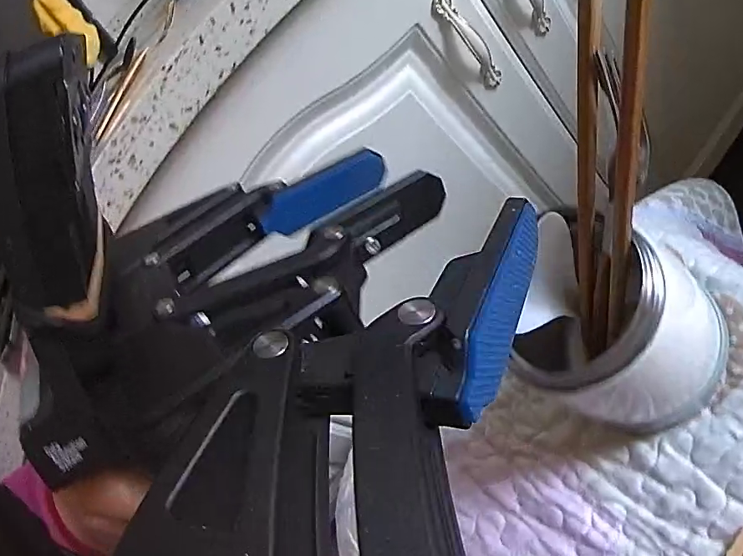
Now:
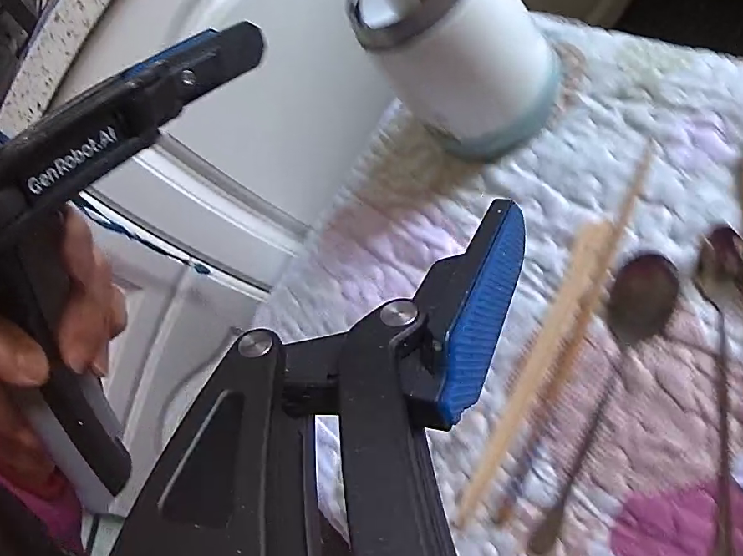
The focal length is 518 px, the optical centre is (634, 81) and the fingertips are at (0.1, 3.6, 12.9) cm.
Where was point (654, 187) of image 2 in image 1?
out of view
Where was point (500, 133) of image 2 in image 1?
[658, 420]
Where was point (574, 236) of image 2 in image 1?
[730, 533]
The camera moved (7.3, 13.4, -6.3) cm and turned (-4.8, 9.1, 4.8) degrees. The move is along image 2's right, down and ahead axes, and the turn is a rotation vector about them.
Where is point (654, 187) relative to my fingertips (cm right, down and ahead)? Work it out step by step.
In image 1: out of view, so can't triangulate
Estimated depth ≈ 29.1 cm
Right of the camera = (x − centre x) × depth ÷ focal length = (654 − 634) × 29.1 ÷ 518 = 1.1 cm
Down from the camera = (y − centre y) × depth ÷ focal length = (187 − 81) × 29.1 ÷ 518 = 6.0 cm
From the fingertips = (right, down, depth) − fingertips = (1.1, 6.0, 29.1) − (0.1, 3.6, 12.9) = (1.0, 2.4, 16.2) cm
Between the fingers? no
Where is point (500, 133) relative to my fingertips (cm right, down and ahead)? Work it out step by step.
In image 1: (658, 420)
Lens distortion: too large to triangulate
Estimated depth ≈ 32.0 cm
Right of the camera ≈ -8.5 cm
Down from the camera ≈ 3.3 cm
From the fingertips = (right, down, depth) − fingertips = (-8.5, 3.3, 32.0) − (0.1, 3.6, 12.9) = (-8.6, -0.3, 19.1) cm
Between the fingers? no
